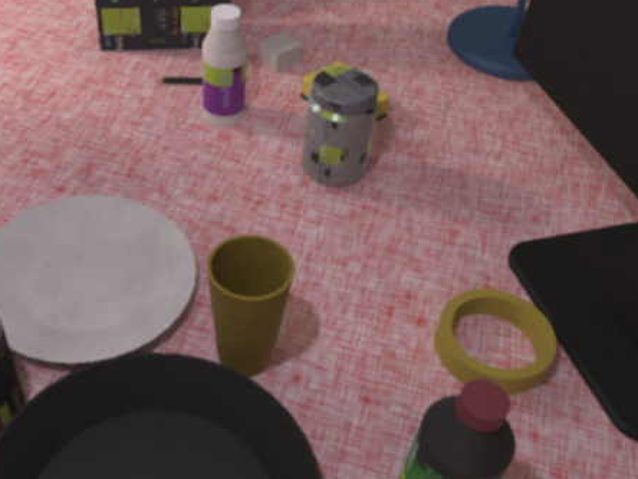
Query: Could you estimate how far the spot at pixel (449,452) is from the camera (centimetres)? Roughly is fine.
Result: 50 cm
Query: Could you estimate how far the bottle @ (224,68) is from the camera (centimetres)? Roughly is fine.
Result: 81 cm
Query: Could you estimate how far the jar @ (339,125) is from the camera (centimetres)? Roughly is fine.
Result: 76 cm
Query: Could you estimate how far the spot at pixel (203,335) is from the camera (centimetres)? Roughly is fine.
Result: 66 cm
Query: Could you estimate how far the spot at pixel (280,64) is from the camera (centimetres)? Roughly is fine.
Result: 95 cm
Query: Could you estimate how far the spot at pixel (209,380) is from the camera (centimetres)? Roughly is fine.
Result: 59 cm
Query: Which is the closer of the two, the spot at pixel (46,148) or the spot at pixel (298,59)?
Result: the spot at pixel (46,148)
